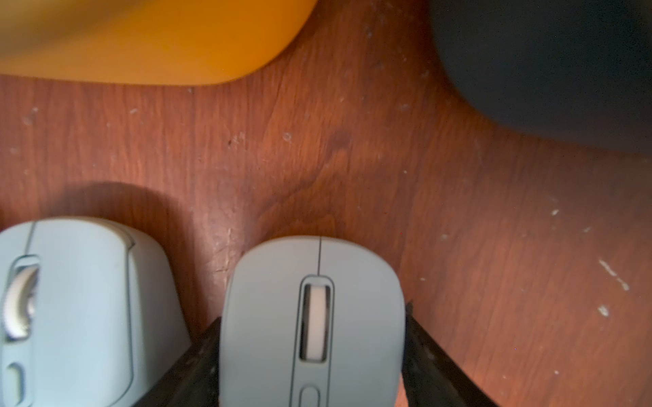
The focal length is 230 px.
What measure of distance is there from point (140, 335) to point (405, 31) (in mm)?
122

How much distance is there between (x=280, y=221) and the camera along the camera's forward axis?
0.282 feet

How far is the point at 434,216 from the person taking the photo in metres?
0.086

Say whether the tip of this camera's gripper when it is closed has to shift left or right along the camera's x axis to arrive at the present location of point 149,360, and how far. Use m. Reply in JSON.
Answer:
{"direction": "left", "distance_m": 0.054}

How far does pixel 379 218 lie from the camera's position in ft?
0.282

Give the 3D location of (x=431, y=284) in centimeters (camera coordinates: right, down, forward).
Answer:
(4.5, 3.1, 9.1)

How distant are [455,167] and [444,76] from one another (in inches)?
1.14

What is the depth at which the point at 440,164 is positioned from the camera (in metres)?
0.082

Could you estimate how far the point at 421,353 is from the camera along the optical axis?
0.249ft

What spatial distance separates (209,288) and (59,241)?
46 millimetres

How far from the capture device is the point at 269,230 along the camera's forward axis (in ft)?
0.284

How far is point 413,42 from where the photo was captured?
0.075 meters

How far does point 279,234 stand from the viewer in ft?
0.285

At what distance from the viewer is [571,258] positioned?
3.52 inches

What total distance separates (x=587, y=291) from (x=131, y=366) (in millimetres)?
167

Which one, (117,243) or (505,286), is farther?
(505,286)

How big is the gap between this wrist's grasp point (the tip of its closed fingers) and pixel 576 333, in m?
0.107

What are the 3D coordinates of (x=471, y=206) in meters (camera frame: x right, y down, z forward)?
(0.057, 0.001, 0.085)

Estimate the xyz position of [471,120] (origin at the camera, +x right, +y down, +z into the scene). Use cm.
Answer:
(5.3, -2.6, 7.9)

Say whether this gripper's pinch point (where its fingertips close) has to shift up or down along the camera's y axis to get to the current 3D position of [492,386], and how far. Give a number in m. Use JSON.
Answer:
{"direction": "down", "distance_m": 0.025}

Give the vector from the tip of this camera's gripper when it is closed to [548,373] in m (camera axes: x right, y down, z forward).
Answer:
(0.100, 0.019, 0.004)

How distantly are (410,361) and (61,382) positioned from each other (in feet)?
0.345

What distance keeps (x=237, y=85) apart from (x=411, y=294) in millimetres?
97
